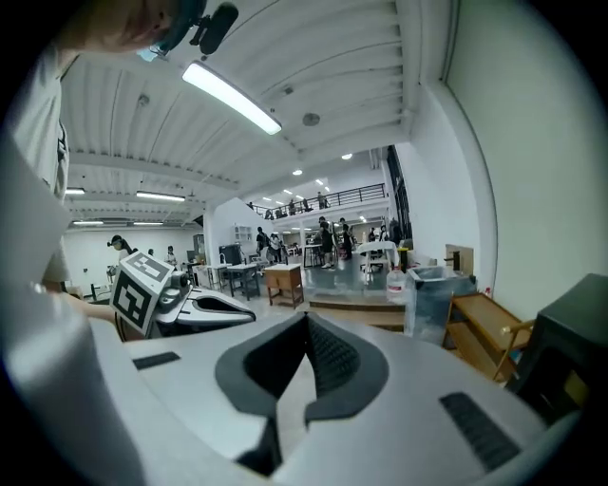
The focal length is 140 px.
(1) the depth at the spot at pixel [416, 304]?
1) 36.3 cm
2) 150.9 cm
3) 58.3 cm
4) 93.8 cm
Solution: 4)
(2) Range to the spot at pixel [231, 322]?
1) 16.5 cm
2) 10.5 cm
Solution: 1)
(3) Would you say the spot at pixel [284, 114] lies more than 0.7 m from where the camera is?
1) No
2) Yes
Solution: 2)
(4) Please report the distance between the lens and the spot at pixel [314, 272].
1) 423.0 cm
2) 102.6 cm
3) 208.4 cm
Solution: 1)
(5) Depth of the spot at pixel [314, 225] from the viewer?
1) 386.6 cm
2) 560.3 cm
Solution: 2)
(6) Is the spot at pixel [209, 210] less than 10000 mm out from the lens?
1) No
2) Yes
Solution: 2)
